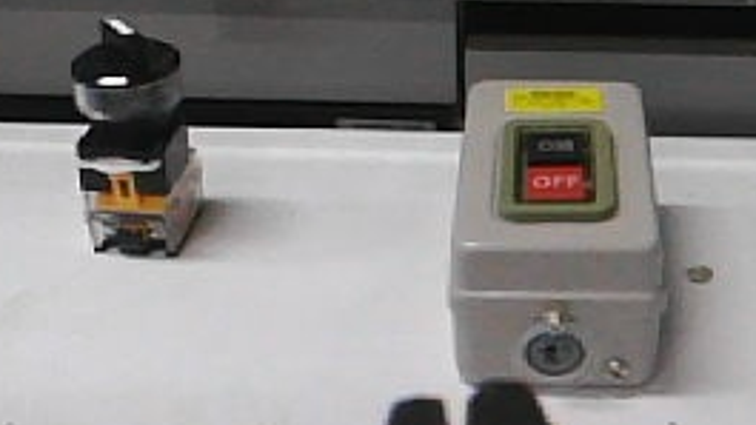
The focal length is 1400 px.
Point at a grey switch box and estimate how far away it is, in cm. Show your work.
Position in the image: (557, 292)
Edge pixels: (453, 232), (661, 236)
Apparent size = sqrt((661 - 453)^2 + (236 - 232)^2) = 208 px
Actual size ≈ 5.7 cm
Depth = focal length * actual size / apparent size = 1400 * 5.7 / 208 = 38.4 cm
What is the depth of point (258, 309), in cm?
44.2
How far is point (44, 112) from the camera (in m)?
0.56
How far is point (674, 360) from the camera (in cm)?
41.4
